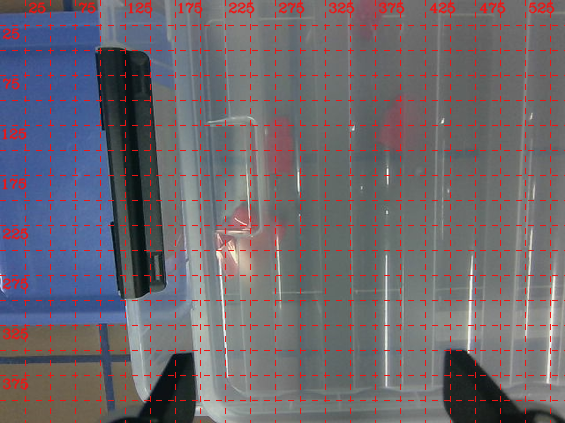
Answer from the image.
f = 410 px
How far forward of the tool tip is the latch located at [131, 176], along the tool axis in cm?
14.0
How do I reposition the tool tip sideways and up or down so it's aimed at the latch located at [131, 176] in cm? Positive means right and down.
(-12.3, -6.8)
